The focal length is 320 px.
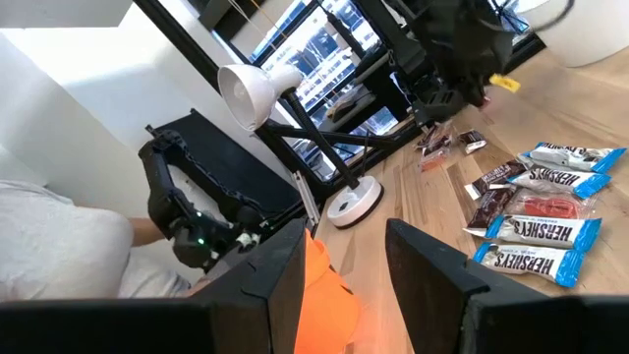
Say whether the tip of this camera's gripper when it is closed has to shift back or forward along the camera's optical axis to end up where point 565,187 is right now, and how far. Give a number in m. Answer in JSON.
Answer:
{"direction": "forward", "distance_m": 0.201}

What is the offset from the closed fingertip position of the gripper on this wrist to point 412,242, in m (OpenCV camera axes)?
(0.015, -0.001, -0.024)

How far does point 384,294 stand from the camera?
39.9 cm

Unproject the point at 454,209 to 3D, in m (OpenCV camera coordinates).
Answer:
(0.179, 0.042, 0.420)

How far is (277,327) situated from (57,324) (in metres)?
0.039

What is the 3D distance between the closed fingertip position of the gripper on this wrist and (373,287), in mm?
350

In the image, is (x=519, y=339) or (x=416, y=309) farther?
(x=416, y=309)

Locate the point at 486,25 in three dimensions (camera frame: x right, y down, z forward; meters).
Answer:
(0.209, -0.189, 0.395)

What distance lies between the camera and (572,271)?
0.803 feet

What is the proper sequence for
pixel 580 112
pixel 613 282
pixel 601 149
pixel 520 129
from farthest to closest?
pixel 520 129, pixel 580 112, pixel 601 149, pixel 613 282

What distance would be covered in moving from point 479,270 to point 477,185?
39.2 cm

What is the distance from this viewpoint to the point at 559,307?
0.039 m

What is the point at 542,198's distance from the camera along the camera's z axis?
32.5 centimetres

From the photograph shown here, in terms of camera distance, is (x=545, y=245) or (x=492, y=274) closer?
(x=492, y=274)

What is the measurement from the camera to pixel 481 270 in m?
0.069

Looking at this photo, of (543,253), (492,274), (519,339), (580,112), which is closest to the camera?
(519,339)

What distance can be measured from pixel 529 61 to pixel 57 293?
0.877 meters

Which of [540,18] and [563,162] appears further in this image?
[540,18]

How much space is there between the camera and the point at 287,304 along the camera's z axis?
0.075 meters

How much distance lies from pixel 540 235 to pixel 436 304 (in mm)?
278

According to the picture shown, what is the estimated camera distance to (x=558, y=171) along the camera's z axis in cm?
32.7

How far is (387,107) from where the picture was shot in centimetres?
122.2

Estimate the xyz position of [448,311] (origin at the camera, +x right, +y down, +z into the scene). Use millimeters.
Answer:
(27, 27, 66)

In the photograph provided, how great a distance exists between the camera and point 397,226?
0.324 ft

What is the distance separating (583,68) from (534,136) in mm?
155

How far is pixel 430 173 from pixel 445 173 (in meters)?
0.040

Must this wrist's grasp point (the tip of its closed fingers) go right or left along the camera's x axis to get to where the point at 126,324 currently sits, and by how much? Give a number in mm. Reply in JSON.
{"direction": "left", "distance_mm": 33}
